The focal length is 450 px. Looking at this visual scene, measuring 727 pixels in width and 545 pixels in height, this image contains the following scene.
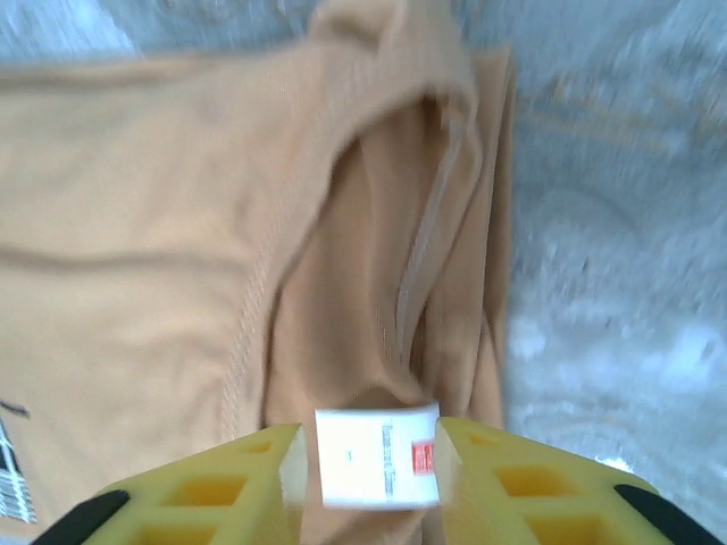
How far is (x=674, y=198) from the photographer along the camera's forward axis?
0.122 m

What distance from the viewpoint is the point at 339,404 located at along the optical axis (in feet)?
0.394

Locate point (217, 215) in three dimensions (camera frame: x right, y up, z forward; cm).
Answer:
(-4.2, 1.6, 12.5)

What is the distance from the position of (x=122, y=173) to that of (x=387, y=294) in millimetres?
89

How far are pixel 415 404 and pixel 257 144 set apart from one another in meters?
0.083

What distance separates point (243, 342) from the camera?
0.124 metres

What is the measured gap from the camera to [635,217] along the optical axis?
0.125 metres

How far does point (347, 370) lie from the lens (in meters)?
0.122

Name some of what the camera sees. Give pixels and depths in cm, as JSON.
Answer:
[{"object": "t-shirt", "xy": [170, 227], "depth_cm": 13.0}, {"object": "white label", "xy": [375, 454], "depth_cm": 11.5}]

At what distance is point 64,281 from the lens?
141mm

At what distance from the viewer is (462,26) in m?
0.132

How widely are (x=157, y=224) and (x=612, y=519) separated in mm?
128

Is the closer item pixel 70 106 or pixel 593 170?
pixel 593 170

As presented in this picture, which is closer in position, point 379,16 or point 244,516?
point 244,516

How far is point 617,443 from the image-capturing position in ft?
0.437

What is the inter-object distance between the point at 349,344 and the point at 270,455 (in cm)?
5.0

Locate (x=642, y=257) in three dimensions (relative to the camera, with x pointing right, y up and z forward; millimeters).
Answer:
(79, 5, 126)

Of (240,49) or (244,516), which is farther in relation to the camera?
(240,49)
